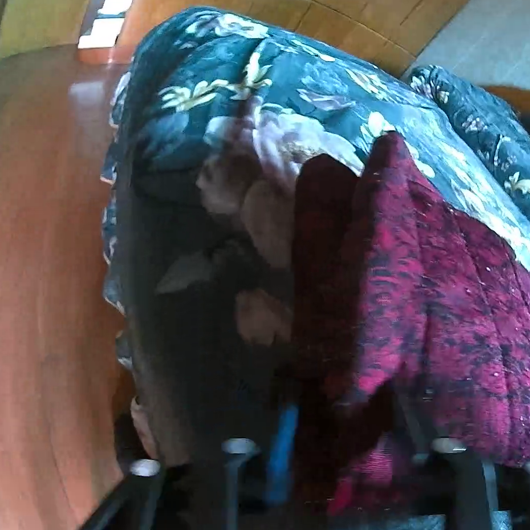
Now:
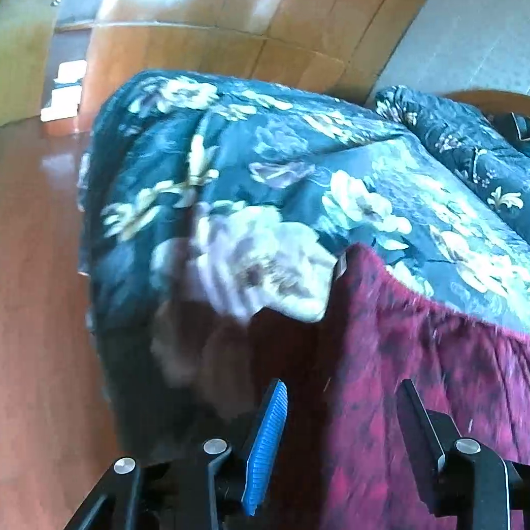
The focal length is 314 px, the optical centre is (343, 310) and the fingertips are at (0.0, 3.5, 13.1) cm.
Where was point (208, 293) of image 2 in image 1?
[258, 155]
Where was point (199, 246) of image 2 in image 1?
[254, 123]
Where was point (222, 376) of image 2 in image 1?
[260, 217]
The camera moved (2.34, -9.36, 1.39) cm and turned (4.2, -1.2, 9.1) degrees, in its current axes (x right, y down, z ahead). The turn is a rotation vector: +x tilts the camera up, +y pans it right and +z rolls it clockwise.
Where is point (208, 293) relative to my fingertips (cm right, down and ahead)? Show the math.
Same point in image 1: (258, 155)
Lens distortion: too large to triangulate
Depth ≈ 25.6 cm
Right of the camera ≈ -11.8 cm
Down from the camera ≈ -1.5 cm
From the fingertips = (right, down, depth) - fingertips = (-11.8, -1.5, 25.6) - (0.0, 3.5, 13.1) = (-11.8, -5.0, 12.5) cm
If I closed now, would that point be between the fingertips? no
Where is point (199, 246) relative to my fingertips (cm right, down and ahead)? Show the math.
Same point in image 1: (254, 123)
Lens distortion: too large to triangulate
Depth ≈ 27.5 cm
Right of the camera ≈ -13.8 cm
Down from the camera ≈ -6.1 cm
From the fingertips = (right, down, depth) - fingertips = (-13.8, -6.1, 27.5) - (0.0, 3.5, 13.1) = (-13.8, -9.6, 14.4) cm
If I closed now, would that point be between the fingertips? no
